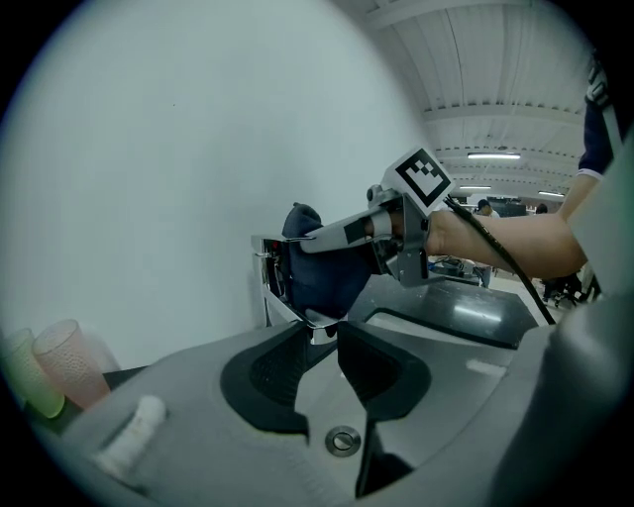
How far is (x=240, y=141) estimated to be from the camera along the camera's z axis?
19.2cm

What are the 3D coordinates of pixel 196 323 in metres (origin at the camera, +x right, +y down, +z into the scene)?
(-0.186, 0.112, 0.175)

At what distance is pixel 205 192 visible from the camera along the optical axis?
0.17 meters

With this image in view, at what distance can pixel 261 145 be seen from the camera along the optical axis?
0.714 ft

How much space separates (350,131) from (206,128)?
1.310 feet

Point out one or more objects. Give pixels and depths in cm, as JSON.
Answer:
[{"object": "faucet", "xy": [265, 272], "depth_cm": 16.9}]

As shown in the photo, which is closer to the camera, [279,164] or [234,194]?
[234,194]

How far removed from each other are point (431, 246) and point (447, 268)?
0.93 m

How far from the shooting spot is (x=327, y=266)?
154 millimetres

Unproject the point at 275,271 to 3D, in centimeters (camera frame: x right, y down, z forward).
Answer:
(-5.1, 2.6, 16.8)

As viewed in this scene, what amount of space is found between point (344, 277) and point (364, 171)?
43.4cm

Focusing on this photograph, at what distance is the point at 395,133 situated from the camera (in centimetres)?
65.5

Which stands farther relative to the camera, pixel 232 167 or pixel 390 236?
pixel 232 167

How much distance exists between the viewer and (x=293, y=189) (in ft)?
0.92

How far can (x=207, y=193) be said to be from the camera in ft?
0.57

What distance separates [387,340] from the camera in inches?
2.62

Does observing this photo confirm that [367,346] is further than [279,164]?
No

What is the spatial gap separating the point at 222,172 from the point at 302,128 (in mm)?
205
